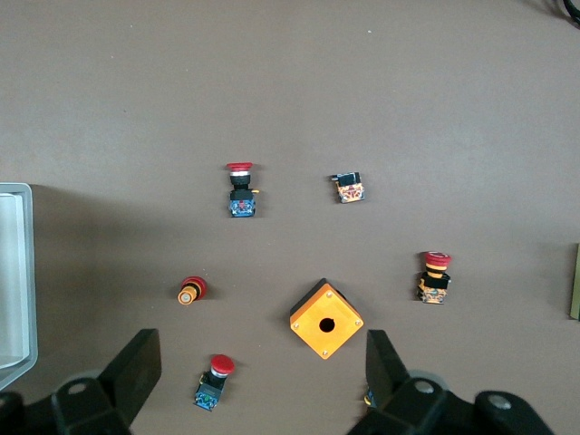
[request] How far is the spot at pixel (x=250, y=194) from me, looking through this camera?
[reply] 0.496 m
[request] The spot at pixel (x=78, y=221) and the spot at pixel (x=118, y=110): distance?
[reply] 0.177 m
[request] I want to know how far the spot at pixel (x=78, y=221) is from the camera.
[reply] 0.524 m
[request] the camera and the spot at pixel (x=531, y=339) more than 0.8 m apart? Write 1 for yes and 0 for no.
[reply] 0
